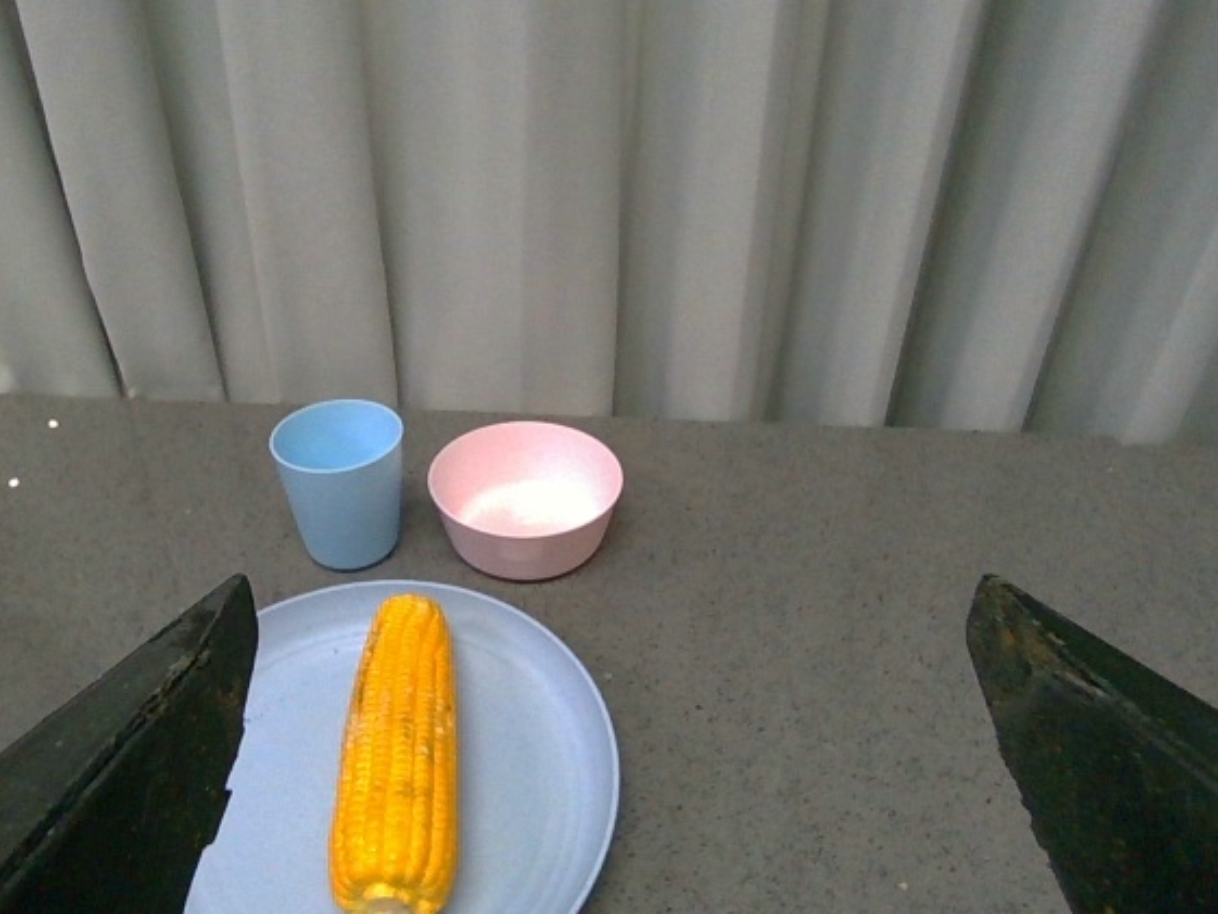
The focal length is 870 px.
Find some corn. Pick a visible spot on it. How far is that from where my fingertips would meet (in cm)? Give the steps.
Where the fingertips would meet: pixel (591, 597), depth ≈ 10.0 cm
Corn: pixel (396, 800), depth ≈ 33.8 cm
Ahead = object depth − fingertip depth = 33.8 − 10.0 = 23.8 cm
Right of the fingertips ≈ -5.8 cm
Down from the fingertips ≈ 13.3 cm
Straight-line distance = √(ahead² + right² + down²) = √(23.8² + (-5.8)² + 13.3²) = 27.9 cm
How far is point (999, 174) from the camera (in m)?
0.60
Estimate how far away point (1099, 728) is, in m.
0.08
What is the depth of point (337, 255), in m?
0.62
